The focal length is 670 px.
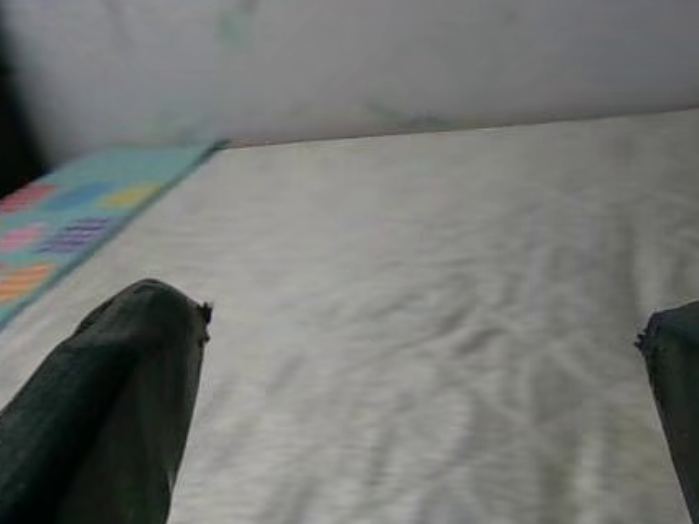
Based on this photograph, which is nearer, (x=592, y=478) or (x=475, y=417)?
(x=592, y=478)

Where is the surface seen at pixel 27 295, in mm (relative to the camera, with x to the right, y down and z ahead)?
(-546, 59, 1156)

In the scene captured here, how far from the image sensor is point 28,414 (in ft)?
0.211

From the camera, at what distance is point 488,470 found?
2.009 ft

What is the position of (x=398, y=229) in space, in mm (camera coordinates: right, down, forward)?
(78, -50, 1075)

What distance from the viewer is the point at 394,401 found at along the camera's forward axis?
723 mm

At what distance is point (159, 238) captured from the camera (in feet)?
4.135

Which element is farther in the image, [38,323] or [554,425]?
[38,323]

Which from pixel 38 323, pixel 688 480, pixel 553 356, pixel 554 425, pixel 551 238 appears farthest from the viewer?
pixel 38 323

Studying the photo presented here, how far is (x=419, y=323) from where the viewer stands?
0.839 metres

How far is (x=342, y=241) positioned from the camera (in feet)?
3.547

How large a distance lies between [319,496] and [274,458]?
0.252ft

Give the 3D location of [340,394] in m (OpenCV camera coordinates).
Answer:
(-0.010, 0.150, 0.749)

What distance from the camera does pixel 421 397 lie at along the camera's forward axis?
0.719 metres

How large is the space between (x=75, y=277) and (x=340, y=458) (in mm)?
721

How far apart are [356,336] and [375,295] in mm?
91

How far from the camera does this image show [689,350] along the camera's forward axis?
86 millimetres

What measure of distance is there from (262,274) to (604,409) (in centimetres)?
55.9

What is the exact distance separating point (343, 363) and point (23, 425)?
746 mm

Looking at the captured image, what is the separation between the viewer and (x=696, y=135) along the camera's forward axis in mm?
1135

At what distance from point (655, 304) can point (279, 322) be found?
1.550 feet

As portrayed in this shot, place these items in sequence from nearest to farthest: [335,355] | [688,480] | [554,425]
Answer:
[688,480] → [554,425] → [335,355]

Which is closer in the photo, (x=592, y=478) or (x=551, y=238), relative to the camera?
(x=592, y=478)
